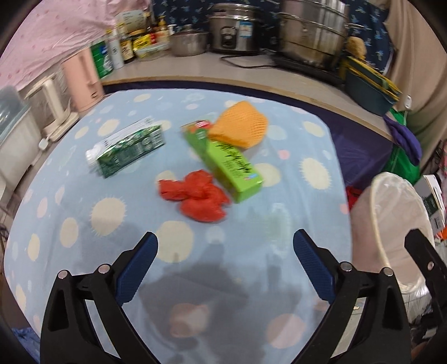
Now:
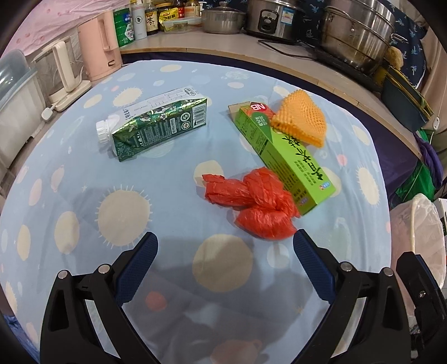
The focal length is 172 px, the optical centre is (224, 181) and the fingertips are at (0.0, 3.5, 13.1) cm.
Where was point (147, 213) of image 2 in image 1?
[123, 211]
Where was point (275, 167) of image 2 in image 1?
[214, 168]
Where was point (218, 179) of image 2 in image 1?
[167, 182]
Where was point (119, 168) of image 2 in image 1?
[104, 183]
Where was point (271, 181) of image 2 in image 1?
[199, 178]
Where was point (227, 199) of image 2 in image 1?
[173, 195]
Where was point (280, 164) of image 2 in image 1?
[215, 165]
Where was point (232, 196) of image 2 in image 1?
[176, 192]
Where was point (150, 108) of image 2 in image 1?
[121, 138]
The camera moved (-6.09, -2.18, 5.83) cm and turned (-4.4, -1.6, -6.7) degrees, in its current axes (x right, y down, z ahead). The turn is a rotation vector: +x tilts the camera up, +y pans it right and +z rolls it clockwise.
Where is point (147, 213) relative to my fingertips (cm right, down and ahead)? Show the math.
Match in image 1: (123, 211)
Lens distortion: large, but it mostly cancels out here
Without the rotation = (123, 211) rotated by (4.4, 1.6, 6.7) degrees = (128, 186)
Shift in y = 186 − 213 = -27 px
Pixels from centre = 186 − 181 = 5 px
Depth = (focal length × move down − pixels from centre × move ahead) / shift = (172 × (-2.18) − 5 × 5.83) / (-27) = (-374.96 − 29.15) / (-27) = -404.11 / (-27) = 15.0 cm
Right of the camera ≈ -7.3 cm
Down from the camera ≈ 3.0 cm
From the fingertips = (right, down, depth) − fingertips = (-7.3, 3.0, 15.0) − (0.0, 3.5, 13.1) = (-7.3, -0.5, 1.9) cm
Between the fingers? no
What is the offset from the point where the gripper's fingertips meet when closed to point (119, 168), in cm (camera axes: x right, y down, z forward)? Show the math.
Match in image 1: (104, 183)
Lens distortion: too large to triangulate
Depth ≈ 17.4 cm
Right of the camera ≈ -12.3 cm
Down from the camera ≈ -1.5 cm
From the fingertips = (right, down, depth) − fingertips = (-12.3, -1.5, 17.4) − (0.0, 3.5, 13.1) = (-12.3, -5.0, 4.3) cm
Between the fingers? no
